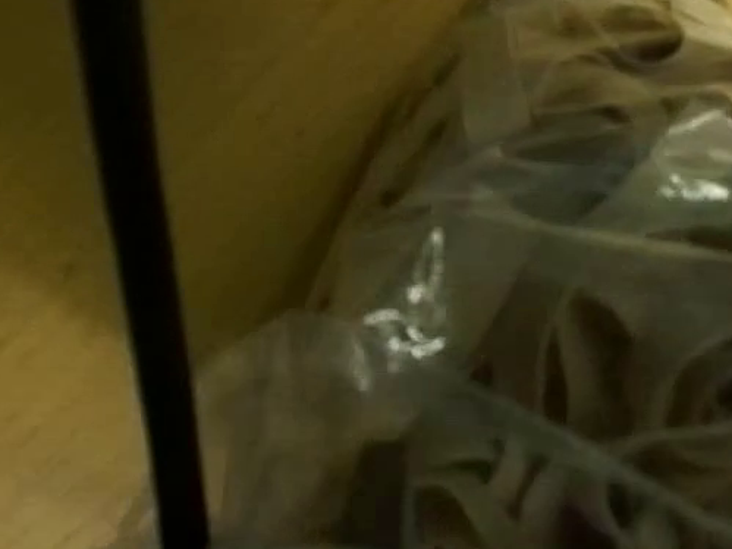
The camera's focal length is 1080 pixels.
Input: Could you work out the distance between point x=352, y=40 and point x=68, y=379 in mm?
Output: approx 150 millimeters
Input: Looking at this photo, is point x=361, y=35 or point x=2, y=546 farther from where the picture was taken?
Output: My answer is point x=2, y=546.
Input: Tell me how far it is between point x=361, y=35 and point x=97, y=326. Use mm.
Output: They're about 130 millimeters apart.
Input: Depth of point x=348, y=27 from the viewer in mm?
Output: I'd estimate 315 millimeters.
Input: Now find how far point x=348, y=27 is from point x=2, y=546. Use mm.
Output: Looks like 227 millimeters.
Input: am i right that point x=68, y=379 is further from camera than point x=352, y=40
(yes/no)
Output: yes
